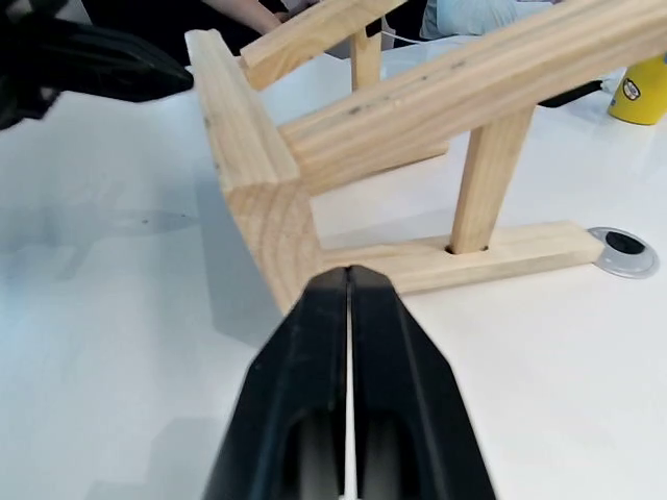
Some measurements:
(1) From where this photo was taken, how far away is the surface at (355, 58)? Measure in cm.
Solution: 32.5 centimeters or so.
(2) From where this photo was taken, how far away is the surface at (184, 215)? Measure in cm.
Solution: 29.7 centimeters or so.
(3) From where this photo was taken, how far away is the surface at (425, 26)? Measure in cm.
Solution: 106.9 centimeters or so.
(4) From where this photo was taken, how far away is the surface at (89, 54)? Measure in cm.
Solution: 15.0 centimeters or so.
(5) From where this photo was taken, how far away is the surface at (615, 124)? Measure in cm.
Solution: 44.1 centimeters or so.
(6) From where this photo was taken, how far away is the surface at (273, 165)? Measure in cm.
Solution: 12.5 centimeters or so.
